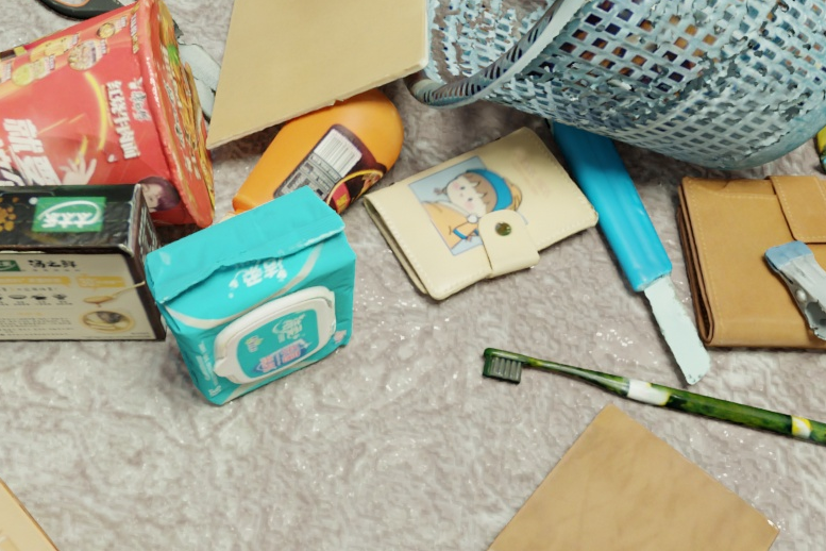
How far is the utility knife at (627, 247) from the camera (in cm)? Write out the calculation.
Edge pixels: (572, 127), (701, 378)
True span across the view ≈ 16.6 cm
Span in the image = √((701 - 572)² + (378 - 127)²) = 282 px
Focal length ≈ 980 px
Depth = focal length × true span / span in the image = 980 × 16.6 / 282 = 57.7 cm
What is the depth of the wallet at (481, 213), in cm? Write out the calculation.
Edge pixels: (394, 255), (570, 178)
True span across the view ≈ 11.4 cm
Span in the image = √((570 - 394)² + (255 - 178)²) = 192 px
Depth = focal length × true span / span in the image = 980 × 11.4 / 192 = 58.2 cm
